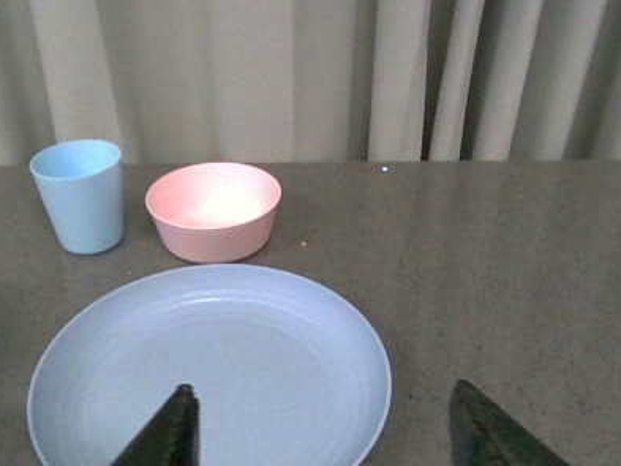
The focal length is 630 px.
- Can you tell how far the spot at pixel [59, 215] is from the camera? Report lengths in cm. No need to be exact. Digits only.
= 52
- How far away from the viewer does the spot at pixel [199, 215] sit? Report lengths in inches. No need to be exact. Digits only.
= 23
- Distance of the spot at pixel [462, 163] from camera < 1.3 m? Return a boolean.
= True
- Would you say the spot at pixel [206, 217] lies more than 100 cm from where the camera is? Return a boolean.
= False
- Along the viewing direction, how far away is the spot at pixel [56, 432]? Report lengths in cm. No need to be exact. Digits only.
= 36
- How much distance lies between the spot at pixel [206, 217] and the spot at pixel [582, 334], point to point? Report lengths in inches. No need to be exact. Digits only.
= 13
